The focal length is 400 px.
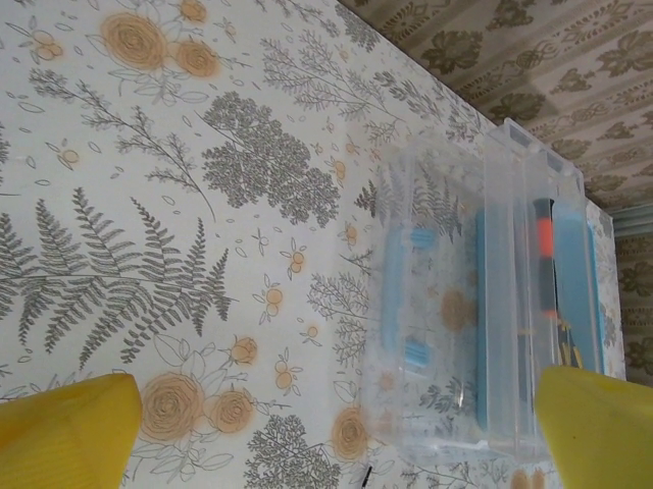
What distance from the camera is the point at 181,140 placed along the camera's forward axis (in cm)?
27.2

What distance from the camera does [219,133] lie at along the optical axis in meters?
0.29

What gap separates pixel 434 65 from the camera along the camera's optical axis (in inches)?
19.23

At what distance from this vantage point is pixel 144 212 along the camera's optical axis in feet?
0.82

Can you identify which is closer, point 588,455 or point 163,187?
point 588,455

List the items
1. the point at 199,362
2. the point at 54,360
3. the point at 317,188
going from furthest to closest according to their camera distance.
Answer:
the point at 317,188, the point at 199,362, the point at 54,360

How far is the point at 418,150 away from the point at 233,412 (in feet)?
1.02

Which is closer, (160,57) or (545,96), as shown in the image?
(160,57)

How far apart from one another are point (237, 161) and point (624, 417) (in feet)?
0.90

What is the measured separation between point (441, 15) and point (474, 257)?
267 mm

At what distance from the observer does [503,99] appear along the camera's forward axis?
0.53 m

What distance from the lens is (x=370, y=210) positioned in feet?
1.22

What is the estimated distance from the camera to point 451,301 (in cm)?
41.9

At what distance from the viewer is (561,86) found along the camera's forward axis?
49.2 centimetres

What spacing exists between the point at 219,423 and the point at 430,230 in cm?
27.1

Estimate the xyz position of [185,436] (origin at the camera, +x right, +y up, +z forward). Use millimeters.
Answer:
(-89, -118, 243)

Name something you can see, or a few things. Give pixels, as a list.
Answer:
- clear lid (440, 306)

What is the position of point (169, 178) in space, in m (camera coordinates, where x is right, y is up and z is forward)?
(-0.106, 0.044, 0.263)
